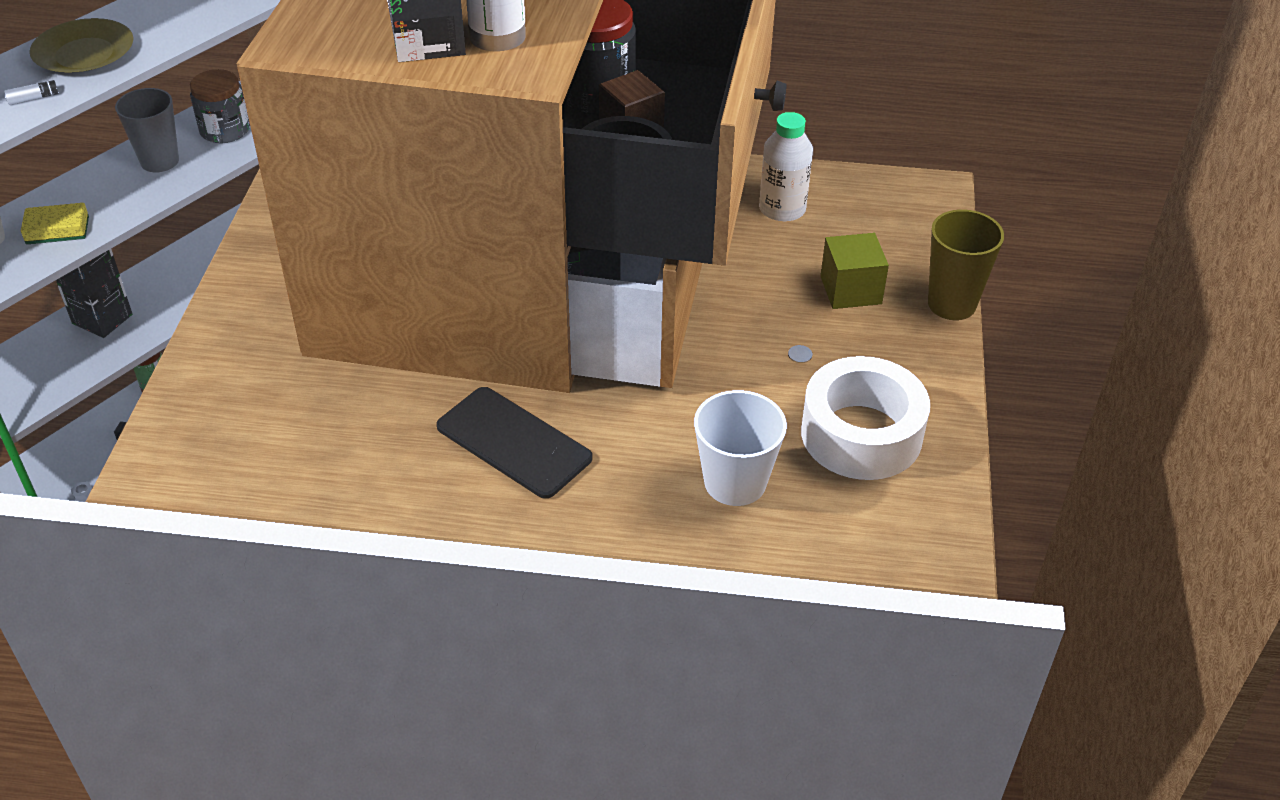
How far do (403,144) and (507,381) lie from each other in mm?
280

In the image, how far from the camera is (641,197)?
1235 mm

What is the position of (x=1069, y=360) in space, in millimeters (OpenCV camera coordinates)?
(832, -77, 2781)

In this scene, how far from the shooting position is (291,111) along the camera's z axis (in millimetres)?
1218

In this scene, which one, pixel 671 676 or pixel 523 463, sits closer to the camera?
pixel 671 676

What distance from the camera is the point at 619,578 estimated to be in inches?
40.97

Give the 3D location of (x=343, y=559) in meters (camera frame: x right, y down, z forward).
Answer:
(-0.220, 0.118, 1.063)

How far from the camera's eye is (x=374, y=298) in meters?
1.358

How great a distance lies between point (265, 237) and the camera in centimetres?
156.3

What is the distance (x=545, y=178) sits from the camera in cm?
121.8

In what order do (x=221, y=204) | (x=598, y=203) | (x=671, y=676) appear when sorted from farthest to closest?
(x=221, y=204)
(x=598, y=203)
(x=671, y=676)

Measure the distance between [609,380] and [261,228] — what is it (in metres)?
0.450

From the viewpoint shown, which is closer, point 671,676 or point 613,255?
point 671,676

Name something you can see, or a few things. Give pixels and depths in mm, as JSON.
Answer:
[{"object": "coin", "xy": [800, 354], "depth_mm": 1438}]

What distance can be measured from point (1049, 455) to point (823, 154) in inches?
38.29

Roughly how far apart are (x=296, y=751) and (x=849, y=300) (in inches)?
27.51

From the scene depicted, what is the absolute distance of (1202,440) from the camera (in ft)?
4.720

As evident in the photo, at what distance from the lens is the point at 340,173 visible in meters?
1.256
